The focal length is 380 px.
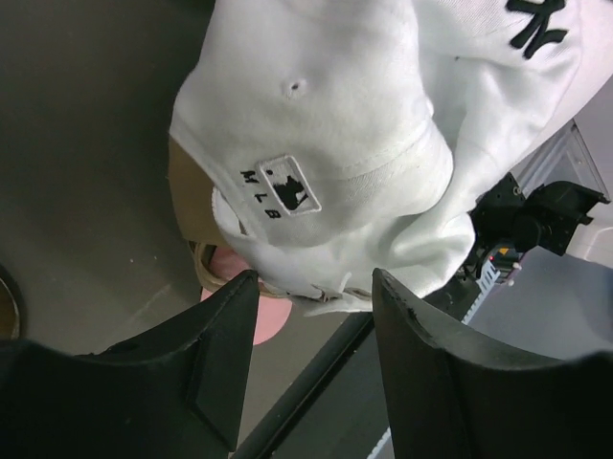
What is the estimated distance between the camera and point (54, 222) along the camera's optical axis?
12.90 inches

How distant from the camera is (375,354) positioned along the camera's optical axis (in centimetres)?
48.8

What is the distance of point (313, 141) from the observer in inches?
5.53

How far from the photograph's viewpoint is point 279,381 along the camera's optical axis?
1.412ft

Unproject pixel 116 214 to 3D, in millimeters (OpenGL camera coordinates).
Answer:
(-184, 15, -350)

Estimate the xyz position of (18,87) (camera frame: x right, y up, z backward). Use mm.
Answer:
(-249, 121, -315)

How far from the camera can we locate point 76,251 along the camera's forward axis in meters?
0.336

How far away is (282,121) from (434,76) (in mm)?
84

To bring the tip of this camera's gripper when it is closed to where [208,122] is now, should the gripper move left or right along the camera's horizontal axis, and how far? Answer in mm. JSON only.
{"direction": "left", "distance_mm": 41}

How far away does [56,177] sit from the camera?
1.076 ft

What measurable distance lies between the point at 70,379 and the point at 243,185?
120mm

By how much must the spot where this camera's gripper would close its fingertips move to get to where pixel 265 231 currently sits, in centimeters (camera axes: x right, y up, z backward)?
(-2.1, 1.8, -1.5)

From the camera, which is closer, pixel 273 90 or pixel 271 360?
pixel 273 90

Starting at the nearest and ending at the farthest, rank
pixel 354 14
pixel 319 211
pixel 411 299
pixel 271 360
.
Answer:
pixel 411 299, pixel 354 14, pixel 319 211, pixel 271 360

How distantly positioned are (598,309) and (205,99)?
0.890 m

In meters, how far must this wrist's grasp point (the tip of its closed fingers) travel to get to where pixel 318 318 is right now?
0.316

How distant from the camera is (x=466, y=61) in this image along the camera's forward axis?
0.169 m

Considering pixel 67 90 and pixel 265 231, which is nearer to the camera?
pixel 265 231

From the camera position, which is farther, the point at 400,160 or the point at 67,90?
the point at 67,90

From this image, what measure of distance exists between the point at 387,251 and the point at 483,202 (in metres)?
0.437

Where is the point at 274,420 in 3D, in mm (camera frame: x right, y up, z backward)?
(-43, -221, -431)

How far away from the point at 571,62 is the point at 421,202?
0.091m

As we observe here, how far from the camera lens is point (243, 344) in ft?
0.385

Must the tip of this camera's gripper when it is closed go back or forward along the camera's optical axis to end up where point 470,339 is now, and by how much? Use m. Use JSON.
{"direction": "back", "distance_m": 0.071}

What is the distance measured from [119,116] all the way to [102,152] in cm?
3.8

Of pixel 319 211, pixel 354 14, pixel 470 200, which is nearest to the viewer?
pixel 354 14

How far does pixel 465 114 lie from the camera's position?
17.6 cm
